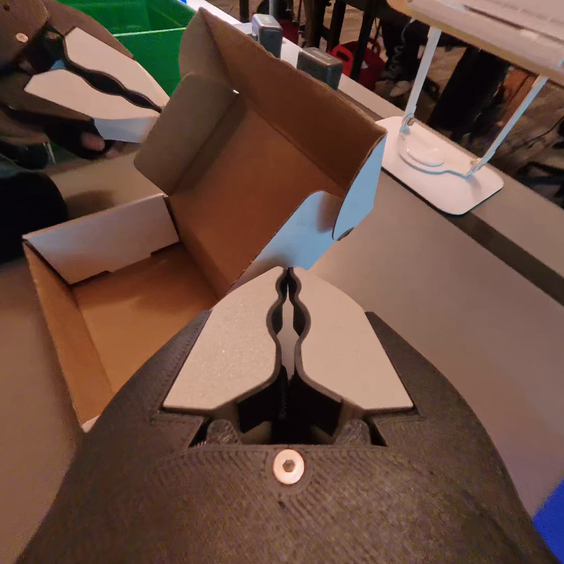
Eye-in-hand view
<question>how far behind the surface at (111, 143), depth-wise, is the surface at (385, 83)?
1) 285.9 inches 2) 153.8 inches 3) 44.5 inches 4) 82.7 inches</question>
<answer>4)</answer>
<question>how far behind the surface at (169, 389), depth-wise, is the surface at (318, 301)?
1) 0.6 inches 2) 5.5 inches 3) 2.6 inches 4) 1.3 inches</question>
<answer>4)</answer>
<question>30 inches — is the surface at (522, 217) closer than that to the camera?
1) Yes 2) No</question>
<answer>1)</answer>
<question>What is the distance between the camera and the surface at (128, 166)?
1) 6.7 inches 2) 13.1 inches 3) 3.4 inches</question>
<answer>2)</answer>
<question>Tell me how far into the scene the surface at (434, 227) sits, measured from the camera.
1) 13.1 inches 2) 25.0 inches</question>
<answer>1)</answer>
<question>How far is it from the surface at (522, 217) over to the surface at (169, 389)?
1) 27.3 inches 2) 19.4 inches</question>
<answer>2)</answer>
